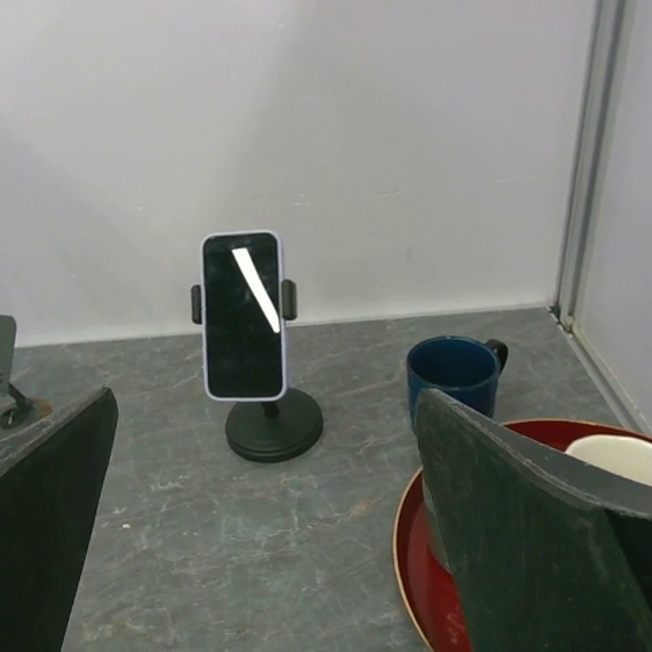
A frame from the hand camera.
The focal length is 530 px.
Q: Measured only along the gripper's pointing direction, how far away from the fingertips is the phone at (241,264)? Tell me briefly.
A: Looking down the gripper's axis, the fingertips are behind the phone at (241,264) by 263 mm.
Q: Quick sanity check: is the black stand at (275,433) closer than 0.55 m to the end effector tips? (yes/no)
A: Yes.
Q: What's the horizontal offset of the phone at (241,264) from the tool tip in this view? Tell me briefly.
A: The off-center distance of the phone at (241,264) from the gripper centerline is 22 mm left.
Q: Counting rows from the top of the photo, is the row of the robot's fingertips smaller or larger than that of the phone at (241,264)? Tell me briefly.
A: The row number is larger for the robot's fingertips.
